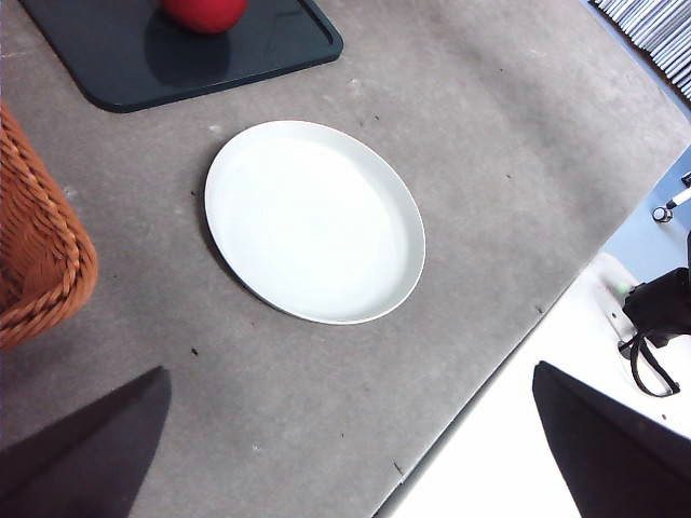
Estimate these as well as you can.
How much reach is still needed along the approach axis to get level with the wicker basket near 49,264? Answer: That'd be 13.8 centimeters.
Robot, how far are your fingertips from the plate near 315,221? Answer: I estimate 29.0 centimeters.
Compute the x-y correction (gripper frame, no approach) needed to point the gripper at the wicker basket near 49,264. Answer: It's 16.2 centimeters to the left and 2.3 centimeters down in the gripper's frame.
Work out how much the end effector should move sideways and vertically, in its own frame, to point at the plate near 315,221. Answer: The in-plane displacement from the gripper axis to the plate near 315,221 amounts to 3.2 centimeters to the left and 4.1 centimeters down.
